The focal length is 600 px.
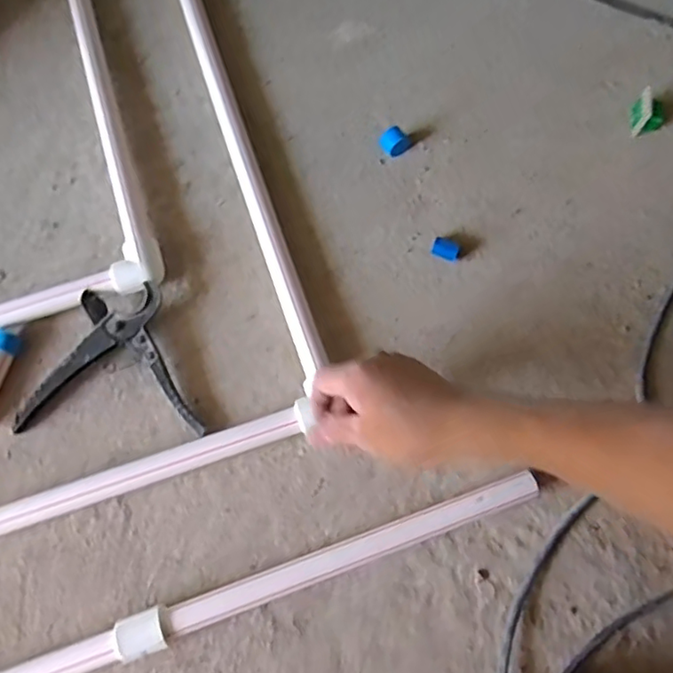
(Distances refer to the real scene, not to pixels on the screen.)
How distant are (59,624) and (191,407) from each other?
0.733 feet

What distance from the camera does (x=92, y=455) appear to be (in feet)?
1.910

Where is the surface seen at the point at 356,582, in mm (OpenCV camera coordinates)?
(18, 225, 543)

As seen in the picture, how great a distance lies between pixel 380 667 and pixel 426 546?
4.29 inches

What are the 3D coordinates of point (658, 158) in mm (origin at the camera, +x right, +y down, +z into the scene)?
(364, -201, 673)

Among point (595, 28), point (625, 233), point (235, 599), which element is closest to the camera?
point (235, 599)

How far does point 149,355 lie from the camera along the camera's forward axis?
585 mm

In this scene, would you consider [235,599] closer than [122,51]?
Yes

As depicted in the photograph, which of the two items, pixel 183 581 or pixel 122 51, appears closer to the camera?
pixel 183 581

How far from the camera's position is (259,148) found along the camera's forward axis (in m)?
0.679

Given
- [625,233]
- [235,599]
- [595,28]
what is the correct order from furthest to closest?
1. [595,28]
2. [625,233]
3. [235,599]

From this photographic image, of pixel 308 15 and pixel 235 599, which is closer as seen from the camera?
pixel 235 599

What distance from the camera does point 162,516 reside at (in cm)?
56.4

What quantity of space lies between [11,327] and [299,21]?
1.599ft

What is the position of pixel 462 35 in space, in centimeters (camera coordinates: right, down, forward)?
(15.0, -36.0, 71.2)

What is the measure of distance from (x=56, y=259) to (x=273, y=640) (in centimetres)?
44.6

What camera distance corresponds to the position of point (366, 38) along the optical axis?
71.3cm

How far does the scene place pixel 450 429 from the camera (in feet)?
1.433

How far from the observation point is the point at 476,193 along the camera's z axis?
2.161 feet

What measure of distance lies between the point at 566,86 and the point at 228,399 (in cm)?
52.7

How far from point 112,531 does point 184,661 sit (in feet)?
0.438

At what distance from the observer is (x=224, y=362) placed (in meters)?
0.609

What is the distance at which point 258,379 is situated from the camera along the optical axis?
0.600 metres
